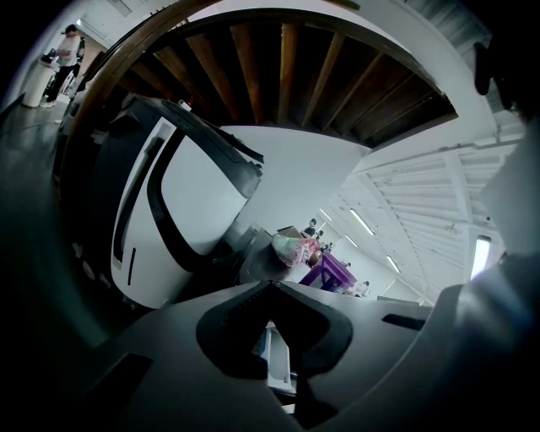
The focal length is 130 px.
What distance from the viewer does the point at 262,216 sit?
1.669 metres

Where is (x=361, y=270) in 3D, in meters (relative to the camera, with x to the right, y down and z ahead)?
(3.996, 2.277, 4.543)

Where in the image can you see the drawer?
(278, 365)

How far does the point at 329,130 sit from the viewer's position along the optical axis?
1.354 meters

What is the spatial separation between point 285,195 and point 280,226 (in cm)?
42.2

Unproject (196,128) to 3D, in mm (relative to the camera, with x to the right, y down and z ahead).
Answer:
(-213, -263, 302)

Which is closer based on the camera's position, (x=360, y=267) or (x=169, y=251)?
(x=169, y=251)

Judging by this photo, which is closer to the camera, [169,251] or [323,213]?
[169,251]

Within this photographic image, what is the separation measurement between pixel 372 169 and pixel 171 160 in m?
2.315

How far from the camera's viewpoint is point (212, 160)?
0.323m

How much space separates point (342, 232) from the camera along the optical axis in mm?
4946

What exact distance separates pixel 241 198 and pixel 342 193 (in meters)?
3.666

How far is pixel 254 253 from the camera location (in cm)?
41.5

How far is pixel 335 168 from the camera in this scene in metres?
1.516

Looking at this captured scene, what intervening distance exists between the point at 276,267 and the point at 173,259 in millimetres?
375

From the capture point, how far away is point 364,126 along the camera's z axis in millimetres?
1086

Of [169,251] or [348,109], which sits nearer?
[169,251]

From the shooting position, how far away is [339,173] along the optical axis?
153.2cm
